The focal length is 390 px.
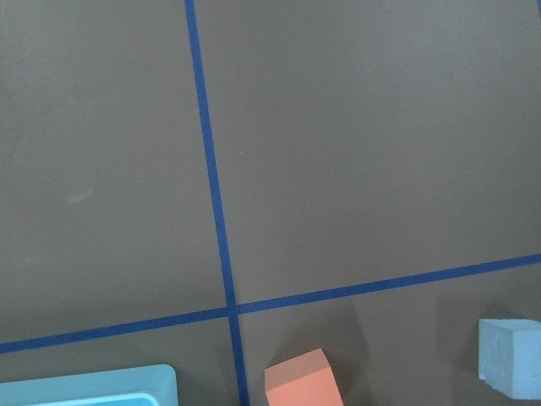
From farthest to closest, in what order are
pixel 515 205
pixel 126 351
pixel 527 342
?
pixel 515 205
pixel 126 351
pixel 527 342

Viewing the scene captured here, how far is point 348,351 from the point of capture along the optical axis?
41.5cm

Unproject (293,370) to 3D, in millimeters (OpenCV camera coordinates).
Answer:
(22, 160, 379)

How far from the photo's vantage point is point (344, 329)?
0.417 meters

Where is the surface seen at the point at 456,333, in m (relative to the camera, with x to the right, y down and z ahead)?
(0.200, 0.139, 0.421)

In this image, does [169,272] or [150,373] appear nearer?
[150,373]

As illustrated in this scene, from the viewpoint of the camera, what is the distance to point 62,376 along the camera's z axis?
40.0 centimetres

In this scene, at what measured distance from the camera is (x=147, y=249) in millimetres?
414

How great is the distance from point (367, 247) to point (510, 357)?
0.166 meters

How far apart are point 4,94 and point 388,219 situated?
1.426 ft

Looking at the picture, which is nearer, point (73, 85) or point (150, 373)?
point (150, 373)

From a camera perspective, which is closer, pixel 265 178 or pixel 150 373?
pixel 150 373

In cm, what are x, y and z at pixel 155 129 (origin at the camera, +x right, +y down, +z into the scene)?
(-12.4, -8.1, 42.3)

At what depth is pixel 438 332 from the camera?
1.380ft

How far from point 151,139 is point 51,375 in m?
0.264

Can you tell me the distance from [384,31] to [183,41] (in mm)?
224

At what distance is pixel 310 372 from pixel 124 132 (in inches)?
12.10

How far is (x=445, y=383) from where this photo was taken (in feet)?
1.368

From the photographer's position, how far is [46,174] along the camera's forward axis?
0.415 m

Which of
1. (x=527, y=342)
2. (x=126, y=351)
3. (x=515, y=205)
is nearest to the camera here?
(x=527, y=342)

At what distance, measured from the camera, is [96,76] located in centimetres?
42.4

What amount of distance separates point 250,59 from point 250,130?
0.261ft

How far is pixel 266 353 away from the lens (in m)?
0.412
